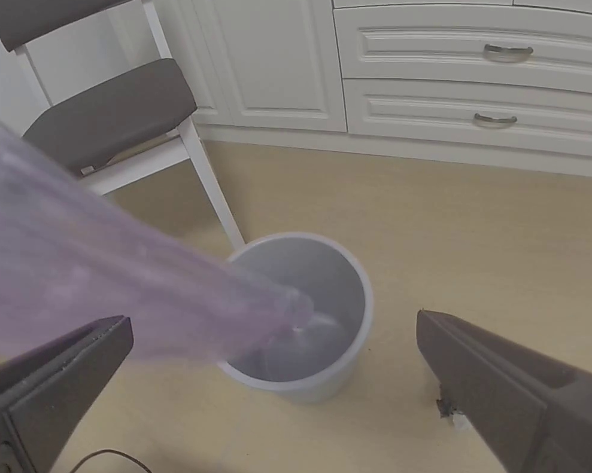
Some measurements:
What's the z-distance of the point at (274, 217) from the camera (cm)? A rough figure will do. 83 cm.
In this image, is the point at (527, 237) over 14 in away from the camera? Yes.
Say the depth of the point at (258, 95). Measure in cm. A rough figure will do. 87 cm.
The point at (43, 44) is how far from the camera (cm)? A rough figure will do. 76 cm.
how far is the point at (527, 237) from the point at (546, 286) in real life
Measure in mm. 128 mm.
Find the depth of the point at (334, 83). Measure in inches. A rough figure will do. 30 in.
